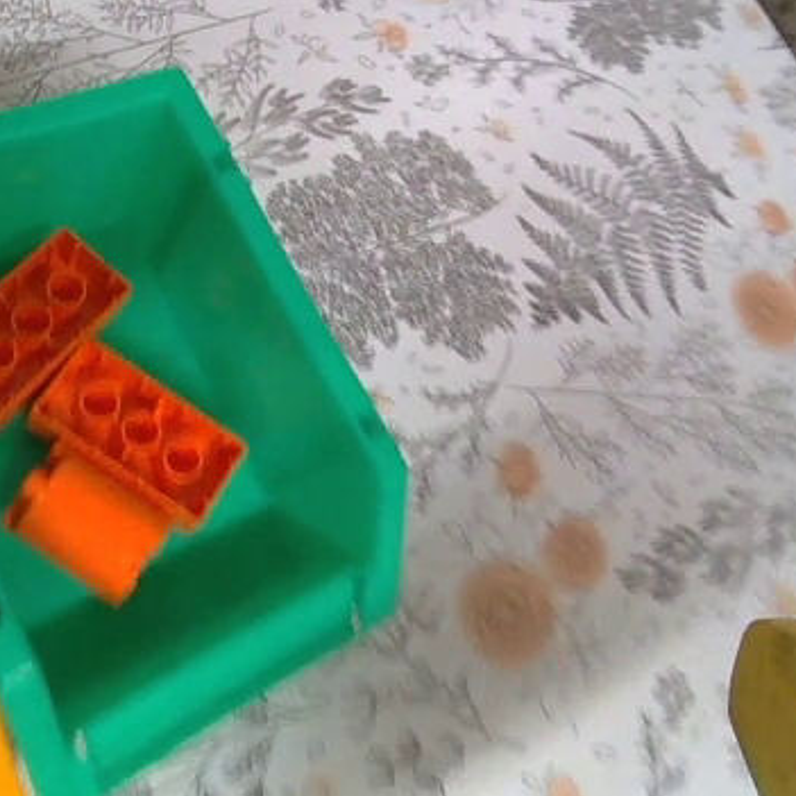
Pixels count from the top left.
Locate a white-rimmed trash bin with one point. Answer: I can't see the white-rimmed trash bin here.
